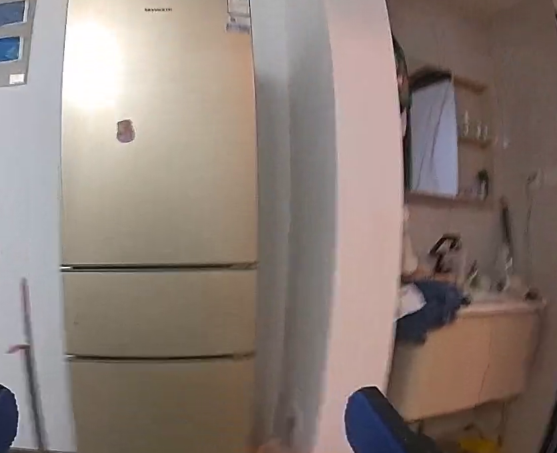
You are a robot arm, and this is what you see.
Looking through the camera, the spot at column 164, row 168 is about 1.0 m away.
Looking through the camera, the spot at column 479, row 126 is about 1.9 m away.
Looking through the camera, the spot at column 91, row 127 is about 1.0 m away.
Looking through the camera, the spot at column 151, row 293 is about 1.0 m away.
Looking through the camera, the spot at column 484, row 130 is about 1.9 m away.
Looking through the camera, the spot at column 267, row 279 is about 1.6 m away.
